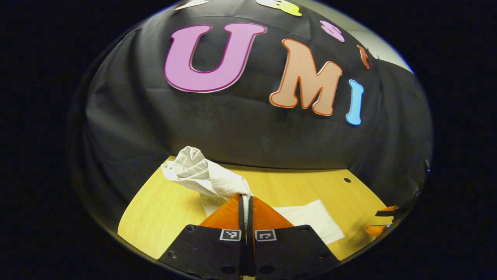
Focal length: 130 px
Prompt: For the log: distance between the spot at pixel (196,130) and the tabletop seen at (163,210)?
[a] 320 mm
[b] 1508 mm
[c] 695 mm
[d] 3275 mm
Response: a

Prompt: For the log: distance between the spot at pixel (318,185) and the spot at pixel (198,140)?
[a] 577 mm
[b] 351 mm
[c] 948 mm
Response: a

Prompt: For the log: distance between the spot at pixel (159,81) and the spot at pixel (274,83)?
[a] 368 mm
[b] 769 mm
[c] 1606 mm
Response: a

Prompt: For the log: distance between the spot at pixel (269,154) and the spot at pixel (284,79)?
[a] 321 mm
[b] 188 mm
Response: a

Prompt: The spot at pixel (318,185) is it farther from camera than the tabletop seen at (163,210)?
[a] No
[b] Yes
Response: b

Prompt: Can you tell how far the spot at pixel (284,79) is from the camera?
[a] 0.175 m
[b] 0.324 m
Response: b

